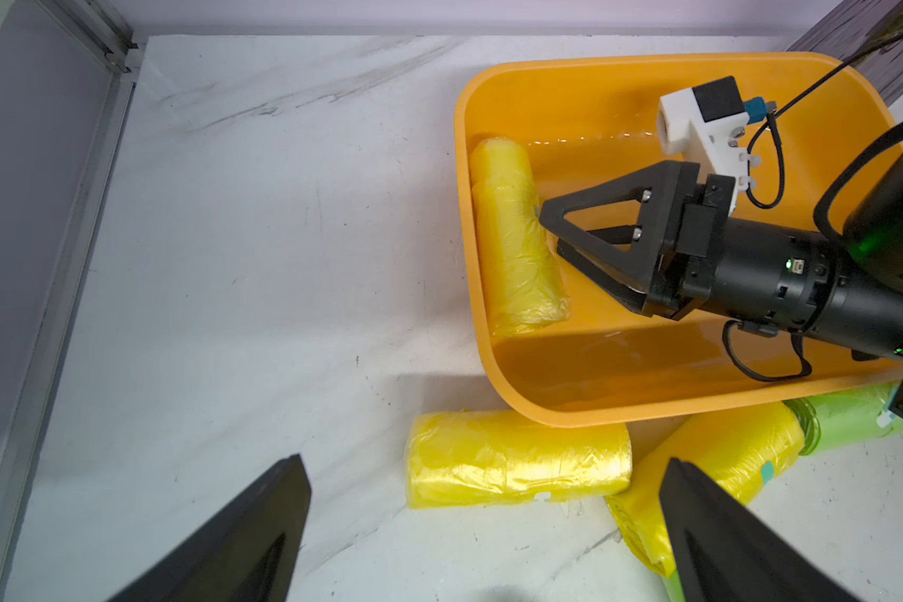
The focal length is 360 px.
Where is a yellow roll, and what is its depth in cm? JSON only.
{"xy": [483, 458], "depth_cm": 21.0}
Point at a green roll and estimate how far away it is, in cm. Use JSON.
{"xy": [842, 418], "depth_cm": 23.0}
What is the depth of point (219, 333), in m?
0.26
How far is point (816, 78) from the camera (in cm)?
30.6
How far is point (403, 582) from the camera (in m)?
0.23
